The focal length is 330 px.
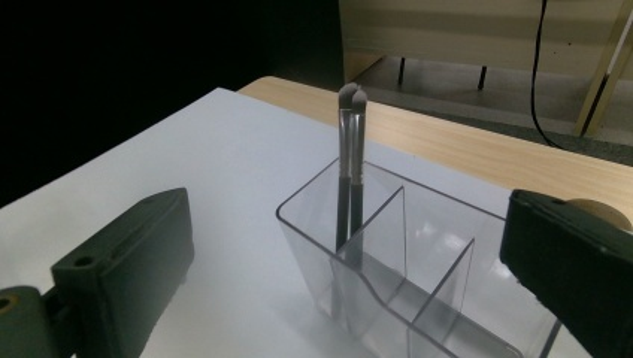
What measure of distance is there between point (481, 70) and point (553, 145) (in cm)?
68.4

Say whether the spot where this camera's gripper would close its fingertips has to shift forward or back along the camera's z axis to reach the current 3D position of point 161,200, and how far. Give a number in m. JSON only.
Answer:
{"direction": "back", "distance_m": 0.032}

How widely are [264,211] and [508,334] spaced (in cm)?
21.8

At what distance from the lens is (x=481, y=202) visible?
274 millimetres

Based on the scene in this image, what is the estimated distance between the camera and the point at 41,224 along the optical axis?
380 mm

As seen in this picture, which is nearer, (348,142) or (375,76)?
(348,142)

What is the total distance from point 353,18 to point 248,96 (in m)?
1.149

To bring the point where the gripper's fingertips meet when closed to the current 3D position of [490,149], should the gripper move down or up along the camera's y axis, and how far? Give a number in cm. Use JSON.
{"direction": "up", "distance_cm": 3.7}

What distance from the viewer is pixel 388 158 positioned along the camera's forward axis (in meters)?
0.340

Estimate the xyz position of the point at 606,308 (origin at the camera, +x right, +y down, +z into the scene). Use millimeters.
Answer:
(57, 25, 63)

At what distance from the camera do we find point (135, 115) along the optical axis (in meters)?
0.782

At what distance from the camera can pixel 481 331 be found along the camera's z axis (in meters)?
0.197

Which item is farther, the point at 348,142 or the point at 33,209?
the point at 33,209

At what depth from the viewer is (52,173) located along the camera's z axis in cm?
69.9

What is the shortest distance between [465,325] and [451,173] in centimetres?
14.6

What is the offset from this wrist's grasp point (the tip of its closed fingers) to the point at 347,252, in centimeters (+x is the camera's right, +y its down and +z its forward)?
(0.6, 3.0, 4.5)

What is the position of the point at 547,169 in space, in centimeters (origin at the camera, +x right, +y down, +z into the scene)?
(22.3, -0.8, 31.1)

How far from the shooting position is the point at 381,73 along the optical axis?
1.937 meters

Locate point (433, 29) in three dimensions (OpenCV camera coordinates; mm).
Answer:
(477, -603, 1304)

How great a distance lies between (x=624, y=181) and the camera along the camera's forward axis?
0.934ft

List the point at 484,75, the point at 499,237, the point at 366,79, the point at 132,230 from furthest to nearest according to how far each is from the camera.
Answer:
the point at 366,79, the point at 484,75, the point at 499,237, the point at 132,230

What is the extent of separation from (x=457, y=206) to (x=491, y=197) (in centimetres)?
14.5

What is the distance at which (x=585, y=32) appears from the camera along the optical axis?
101.2cm

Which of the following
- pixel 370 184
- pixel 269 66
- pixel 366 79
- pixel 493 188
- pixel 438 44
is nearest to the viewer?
pixel 370 184

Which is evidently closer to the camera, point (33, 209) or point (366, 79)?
point (33, 209)

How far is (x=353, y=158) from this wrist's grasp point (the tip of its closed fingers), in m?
0.080

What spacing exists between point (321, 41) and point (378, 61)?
0.957m
